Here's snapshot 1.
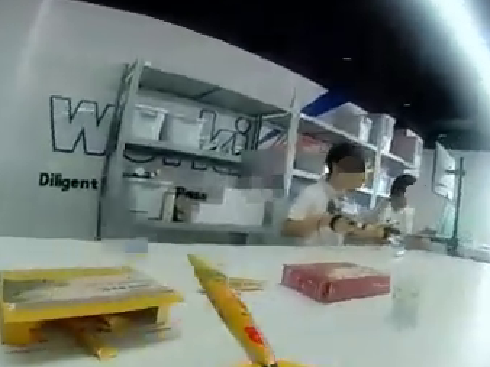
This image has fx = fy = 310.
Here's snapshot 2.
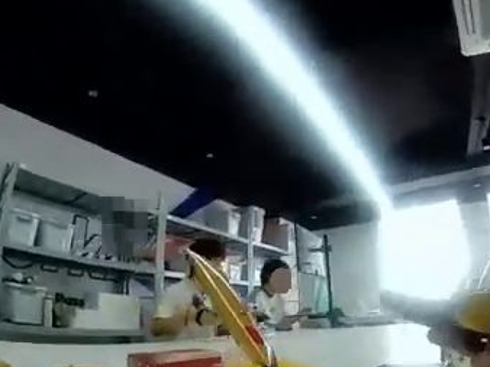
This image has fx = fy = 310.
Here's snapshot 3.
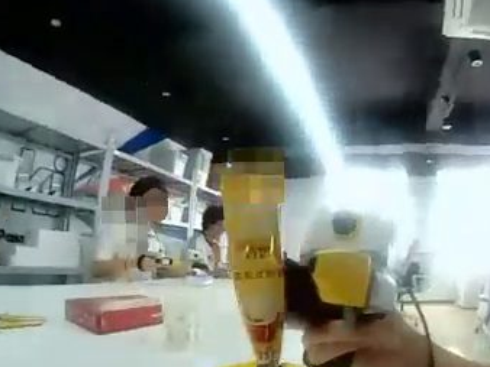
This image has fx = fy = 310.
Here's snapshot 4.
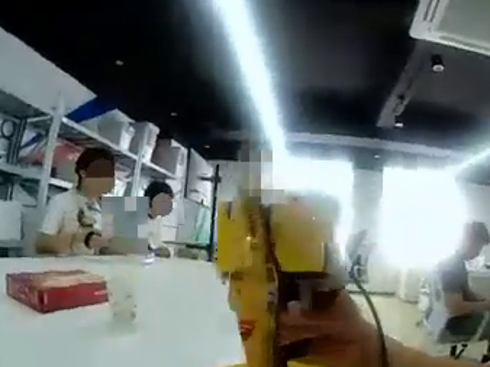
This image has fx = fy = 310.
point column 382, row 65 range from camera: 2.90 meters
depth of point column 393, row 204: 4.79 meters
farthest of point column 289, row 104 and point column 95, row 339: point column 289, row 104
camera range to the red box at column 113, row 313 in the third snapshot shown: 0.57 meters
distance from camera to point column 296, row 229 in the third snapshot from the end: 2.30 meters
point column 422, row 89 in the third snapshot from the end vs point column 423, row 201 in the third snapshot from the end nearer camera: point column 422, row 89 in the third snapshot from the end
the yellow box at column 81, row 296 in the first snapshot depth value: 0.32 meters
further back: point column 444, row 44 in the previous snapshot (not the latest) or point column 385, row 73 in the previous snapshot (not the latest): point column 385, row 73 in the previous snapshot (not the latest)
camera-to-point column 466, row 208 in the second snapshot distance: 4.09 meters
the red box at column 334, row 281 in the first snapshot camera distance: 0.60 meters
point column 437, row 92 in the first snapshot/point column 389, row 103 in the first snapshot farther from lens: point column 389, row 103 in the first snapshot
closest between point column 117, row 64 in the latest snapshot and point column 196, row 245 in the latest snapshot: point column 196, row 245 in the latest snapshot
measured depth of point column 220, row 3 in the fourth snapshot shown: 2.13 meters
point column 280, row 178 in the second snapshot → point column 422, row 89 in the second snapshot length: 2.45 meters
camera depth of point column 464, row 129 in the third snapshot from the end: 3.14 meters
